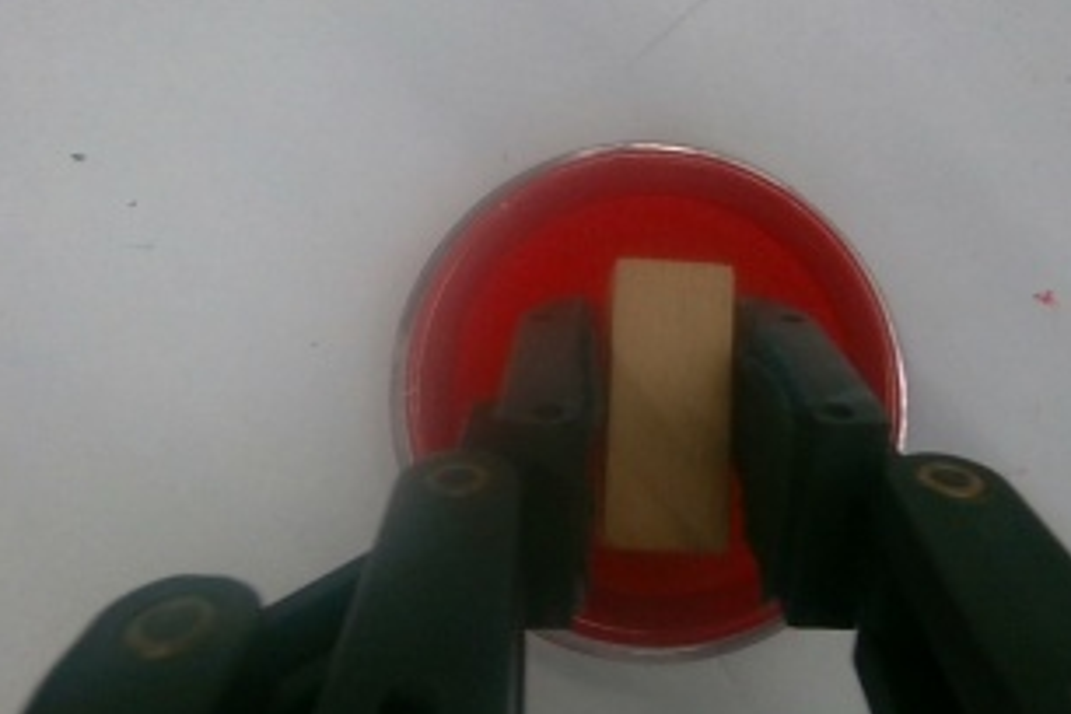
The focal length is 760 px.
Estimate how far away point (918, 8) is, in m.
0.146
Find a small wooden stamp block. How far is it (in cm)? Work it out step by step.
Location: (670, 397)
Endpoints: (664, 552), (670, 261)
Size in the image = √((670 − 664)² + (552 − 261)²) = 291 px
Physical size ≈ 3.7 cm
Depth = focal length × physical size / size in the image = 760 × 3.7 / 291 = 9.7 cm
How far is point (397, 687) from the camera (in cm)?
5.0
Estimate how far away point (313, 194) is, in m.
0.130
